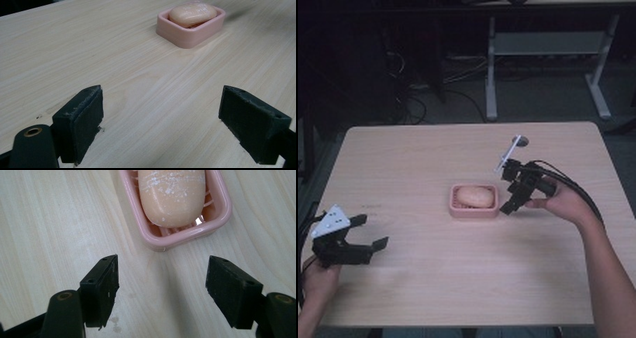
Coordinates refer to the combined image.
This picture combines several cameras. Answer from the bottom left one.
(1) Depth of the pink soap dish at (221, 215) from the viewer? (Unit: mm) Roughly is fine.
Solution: 132
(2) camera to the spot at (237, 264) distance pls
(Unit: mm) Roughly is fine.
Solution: 159
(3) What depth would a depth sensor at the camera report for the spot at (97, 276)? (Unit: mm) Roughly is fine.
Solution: 71
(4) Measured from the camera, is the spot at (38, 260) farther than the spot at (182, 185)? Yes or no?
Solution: yes
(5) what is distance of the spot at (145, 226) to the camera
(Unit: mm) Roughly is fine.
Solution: 135
